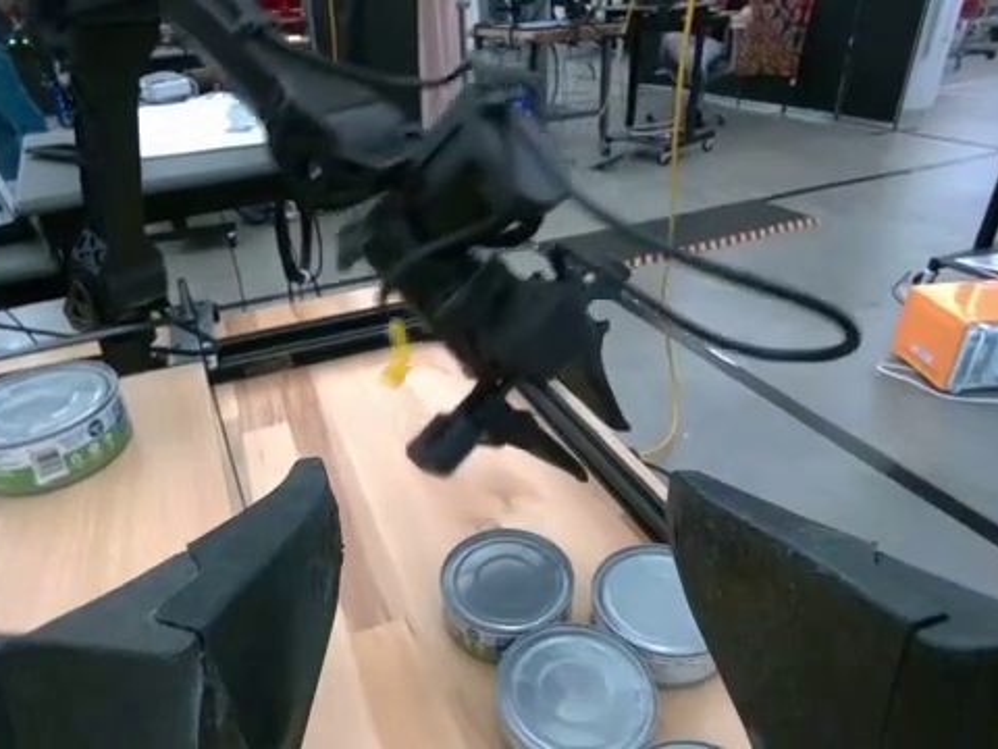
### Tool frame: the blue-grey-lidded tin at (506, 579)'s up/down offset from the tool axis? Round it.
down by 9 in

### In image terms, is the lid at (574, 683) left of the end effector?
no

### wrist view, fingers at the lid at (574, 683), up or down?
down

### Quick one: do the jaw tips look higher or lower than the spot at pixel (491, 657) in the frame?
higher

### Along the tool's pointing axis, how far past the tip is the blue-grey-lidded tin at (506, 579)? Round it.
about 10 in

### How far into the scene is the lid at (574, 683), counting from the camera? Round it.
about 14 in

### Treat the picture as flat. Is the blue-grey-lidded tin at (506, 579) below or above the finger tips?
below

